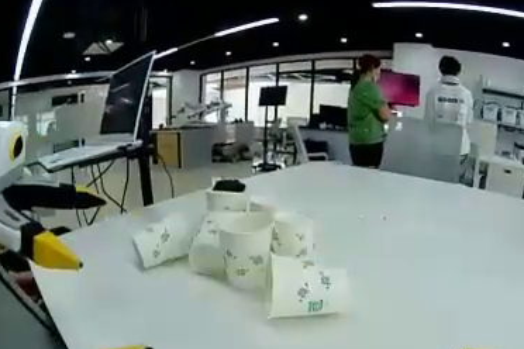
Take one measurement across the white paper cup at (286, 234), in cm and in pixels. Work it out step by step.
True span ≈ 5.0 cm
Opposite edges: (273, 233), (312, 237)
Apparent span = √((312 − 273)² + (237 − 233)²) = 39 px
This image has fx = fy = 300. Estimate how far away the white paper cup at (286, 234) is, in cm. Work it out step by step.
Depth = focal length × true span ÷ apparent span = 300 × 5.0 ÷ 39 = 38.5 cm
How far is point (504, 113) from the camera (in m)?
3.651
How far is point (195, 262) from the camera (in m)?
0.385
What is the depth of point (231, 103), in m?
4.914
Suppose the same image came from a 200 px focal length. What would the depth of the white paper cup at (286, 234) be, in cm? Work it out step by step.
Depth = focal length × true span ÷ apparent span = 200 × 5.0 ÷ 39 = 25.6 cm
